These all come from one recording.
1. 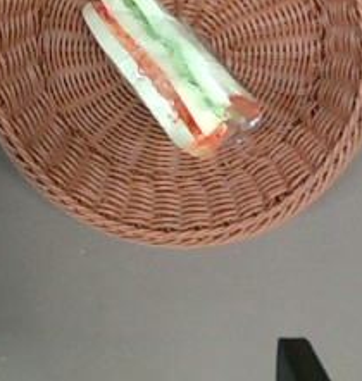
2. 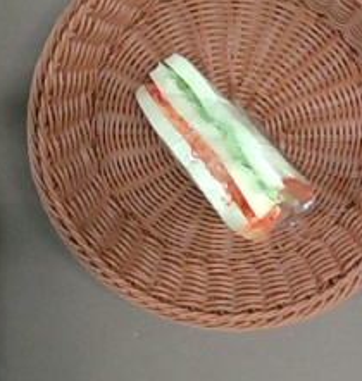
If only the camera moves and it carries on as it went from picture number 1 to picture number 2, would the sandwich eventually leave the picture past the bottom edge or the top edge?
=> The bottom edge.
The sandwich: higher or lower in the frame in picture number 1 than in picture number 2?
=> Higher.
